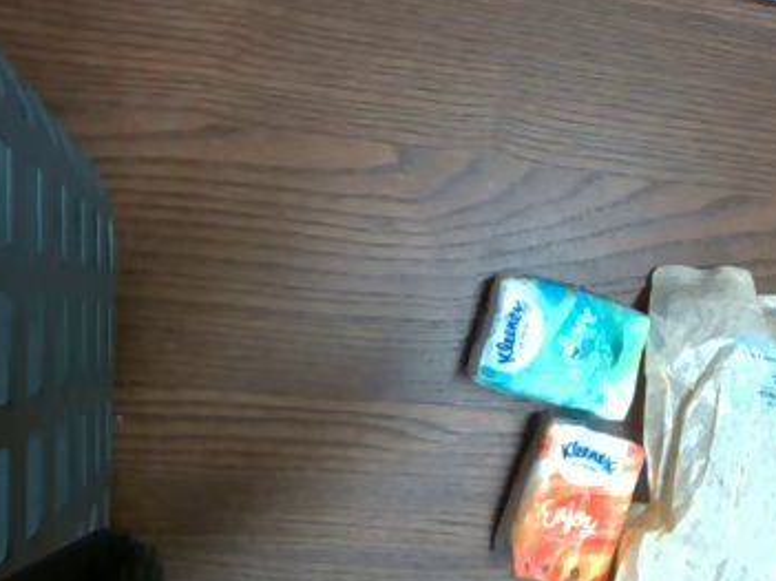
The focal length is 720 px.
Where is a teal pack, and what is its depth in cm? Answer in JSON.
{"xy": [560, 350], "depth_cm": 32.8}
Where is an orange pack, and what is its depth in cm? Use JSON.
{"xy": [580, 473], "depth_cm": 33.3}
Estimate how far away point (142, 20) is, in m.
0.32
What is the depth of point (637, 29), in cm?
36.6
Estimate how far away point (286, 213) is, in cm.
33.1
